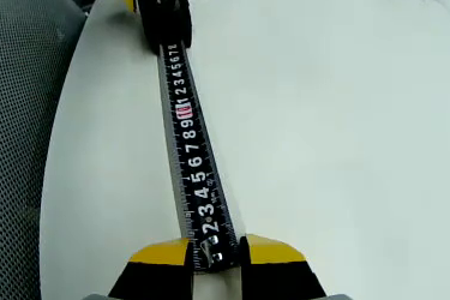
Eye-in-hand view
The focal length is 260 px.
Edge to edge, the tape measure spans 2.7 cm.
